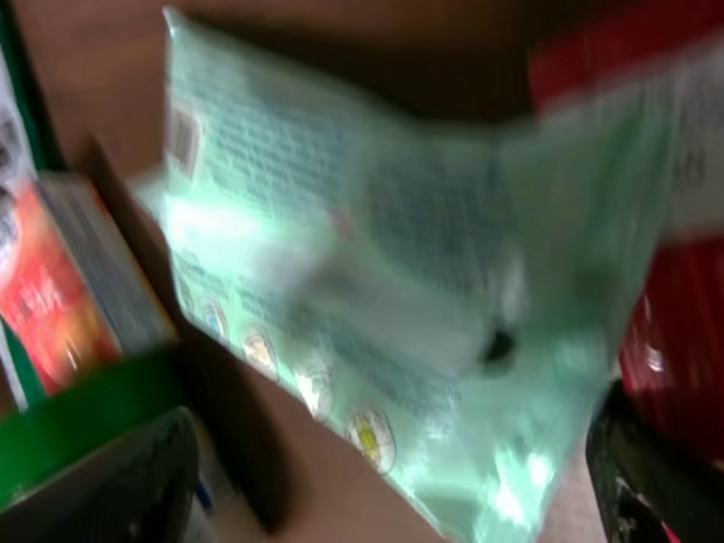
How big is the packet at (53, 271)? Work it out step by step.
True size ~ 6.5 cm
Edges: (15, 203), (106, 363)
Apparent size = sqrt((106 - 15)**2 + (363 - 203)**2) = 184 px
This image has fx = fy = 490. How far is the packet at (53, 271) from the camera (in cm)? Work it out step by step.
Distance from the camera = focal length * true size / apparent size = 490 * 6.5 / 184 = 17.3 cm
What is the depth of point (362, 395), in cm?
10.3
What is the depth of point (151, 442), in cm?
7.9
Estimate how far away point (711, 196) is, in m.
0.069
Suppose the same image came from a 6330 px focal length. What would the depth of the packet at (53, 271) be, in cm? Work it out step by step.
Distance from the camera = focal length * true size / apparent size = 6330 * 6.5 / 184 = 223.6 cm
